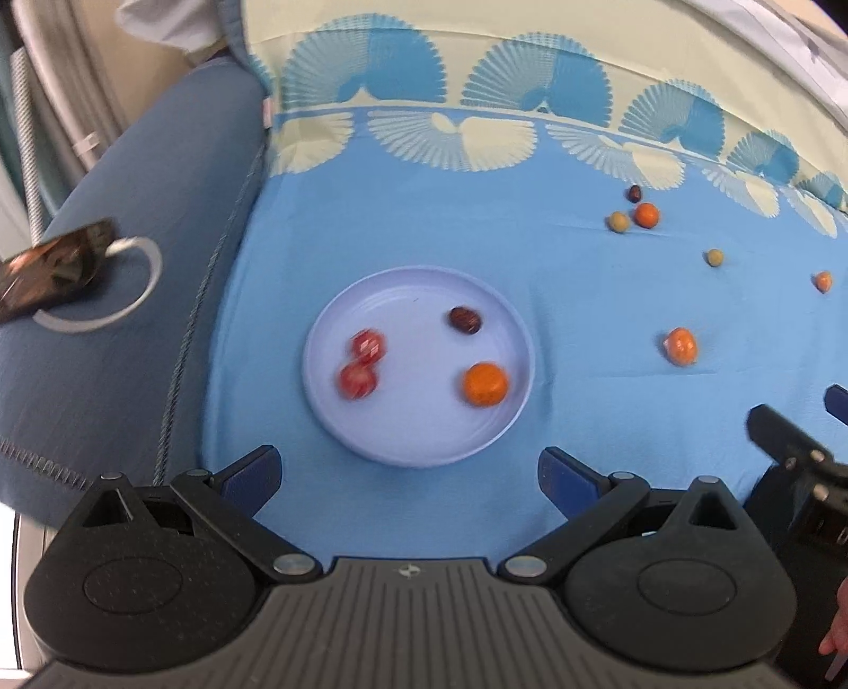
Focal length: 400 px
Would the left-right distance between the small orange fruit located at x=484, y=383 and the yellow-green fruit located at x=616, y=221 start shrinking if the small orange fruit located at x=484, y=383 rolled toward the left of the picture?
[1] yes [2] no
[2] no
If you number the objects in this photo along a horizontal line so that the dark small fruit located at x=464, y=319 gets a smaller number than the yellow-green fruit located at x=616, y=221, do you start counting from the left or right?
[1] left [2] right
[1] left
